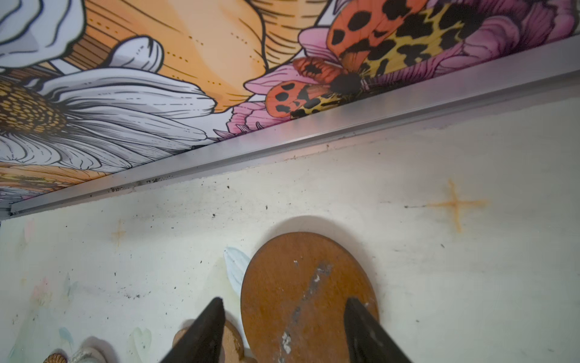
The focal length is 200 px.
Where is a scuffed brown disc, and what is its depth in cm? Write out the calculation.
Position in the image: (303, 276)
Opposite edges: (241, 297), (375, 297)
Size in the image = 375 - 241 = 134 px
True size: about 10.9 cm
Distance = focal length * true size / size in the image = 200 * 10.9 / 134 = 16.3 cm
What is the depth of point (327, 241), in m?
0.153
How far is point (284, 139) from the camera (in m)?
0.209
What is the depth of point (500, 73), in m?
0.142
